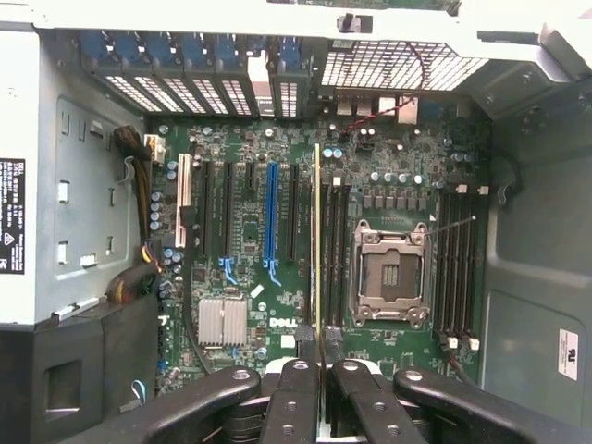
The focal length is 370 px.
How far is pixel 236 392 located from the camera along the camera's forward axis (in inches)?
3.60

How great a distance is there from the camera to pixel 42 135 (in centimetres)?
20.5

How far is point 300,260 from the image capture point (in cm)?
34.8

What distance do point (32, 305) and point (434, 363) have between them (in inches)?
13.08

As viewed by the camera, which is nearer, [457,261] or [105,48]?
[105,48]

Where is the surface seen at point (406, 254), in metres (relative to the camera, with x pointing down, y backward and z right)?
(0.027, -0.346, 0.106)

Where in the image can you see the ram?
(318,251)

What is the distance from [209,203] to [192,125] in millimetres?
77

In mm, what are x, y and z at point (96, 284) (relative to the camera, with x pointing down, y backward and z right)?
(43, -269, -148)

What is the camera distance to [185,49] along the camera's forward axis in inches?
8.91

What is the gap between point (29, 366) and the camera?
7.92 inches

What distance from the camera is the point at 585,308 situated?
231 mm

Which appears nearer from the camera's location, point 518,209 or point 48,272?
point 48,272

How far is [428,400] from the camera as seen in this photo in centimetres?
9.2

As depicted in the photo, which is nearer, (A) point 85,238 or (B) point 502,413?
(B) point 502,413

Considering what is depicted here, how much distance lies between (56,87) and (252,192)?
17.4cm

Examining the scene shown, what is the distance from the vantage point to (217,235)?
348 millimetres

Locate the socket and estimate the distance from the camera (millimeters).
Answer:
(388, 273), 347 millimeters

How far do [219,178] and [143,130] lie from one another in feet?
0.276
